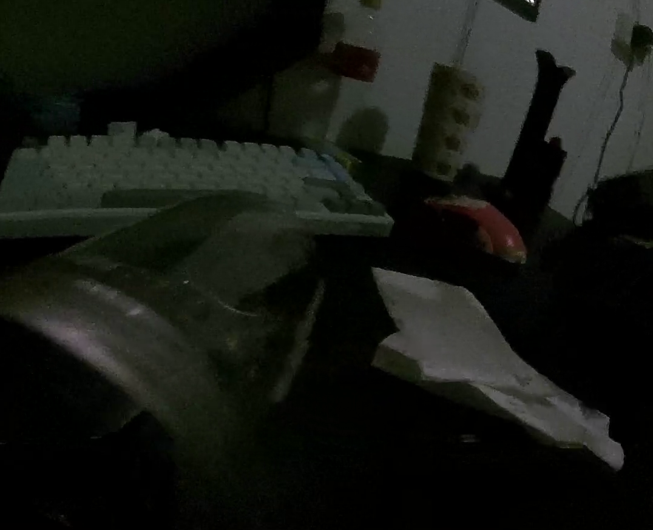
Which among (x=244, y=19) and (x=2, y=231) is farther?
(x=244, y=19)

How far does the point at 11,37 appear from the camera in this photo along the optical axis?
370 mm

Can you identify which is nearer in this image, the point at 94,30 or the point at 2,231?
the point at 2,231

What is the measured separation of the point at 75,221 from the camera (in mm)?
248

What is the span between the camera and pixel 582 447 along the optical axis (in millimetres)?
194

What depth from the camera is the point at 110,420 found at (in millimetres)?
139

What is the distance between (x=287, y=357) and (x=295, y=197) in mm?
173

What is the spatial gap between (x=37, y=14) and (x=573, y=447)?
0.615 meters

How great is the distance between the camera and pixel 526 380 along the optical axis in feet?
0.736

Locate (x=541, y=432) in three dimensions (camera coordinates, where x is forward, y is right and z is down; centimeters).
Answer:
(19.2, 10.7, 7.9)

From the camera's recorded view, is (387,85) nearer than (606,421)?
No

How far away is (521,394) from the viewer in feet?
0.690

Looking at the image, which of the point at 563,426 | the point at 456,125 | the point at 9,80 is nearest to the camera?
the point at 563,426

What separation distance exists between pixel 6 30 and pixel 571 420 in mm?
623

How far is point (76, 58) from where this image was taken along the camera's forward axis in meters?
0.428

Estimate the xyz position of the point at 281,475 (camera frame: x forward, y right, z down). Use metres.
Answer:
(0.146, -0.015, 0.074)

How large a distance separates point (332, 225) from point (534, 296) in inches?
7.45

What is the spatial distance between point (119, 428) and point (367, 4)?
58.3 centimetres

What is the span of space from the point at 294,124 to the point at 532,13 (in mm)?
362

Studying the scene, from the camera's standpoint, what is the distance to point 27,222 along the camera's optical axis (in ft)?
0.760

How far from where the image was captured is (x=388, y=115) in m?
0.706

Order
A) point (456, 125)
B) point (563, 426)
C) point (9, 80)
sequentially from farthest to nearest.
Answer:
point (456, 125), point (9, 80), point (563, 426)

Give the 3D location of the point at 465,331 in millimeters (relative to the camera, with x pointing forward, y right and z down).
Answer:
(263, 84, 39)
